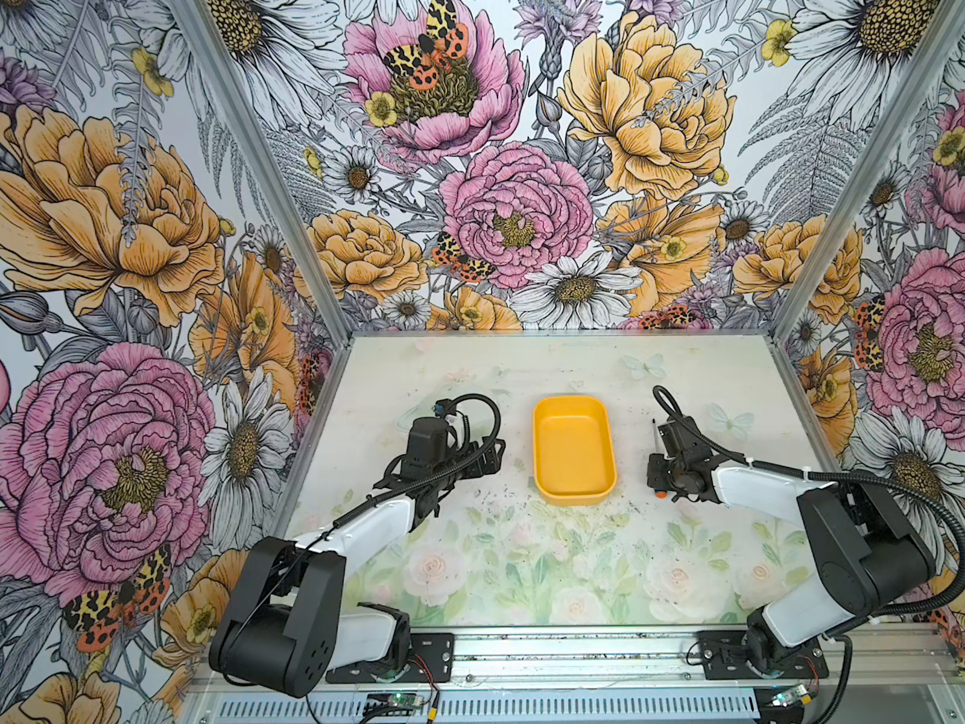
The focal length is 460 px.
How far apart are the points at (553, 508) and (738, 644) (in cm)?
38.7
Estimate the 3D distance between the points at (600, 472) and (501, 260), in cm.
54.7
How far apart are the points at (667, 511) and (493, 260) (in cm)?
68.8
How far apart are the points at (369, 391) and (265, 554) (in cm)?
69.9
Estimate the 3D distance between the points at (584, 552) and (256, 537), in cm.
64.4
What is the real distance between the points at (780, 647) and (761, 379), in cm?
68.0
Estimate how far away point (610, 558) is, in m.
0.861
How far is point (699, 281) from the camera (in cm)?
115.9
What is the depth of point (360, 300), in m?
1.204
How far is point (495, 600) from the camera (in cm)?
81.6
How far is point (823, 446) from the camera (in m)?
1.072
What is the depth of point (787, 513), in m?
0.557
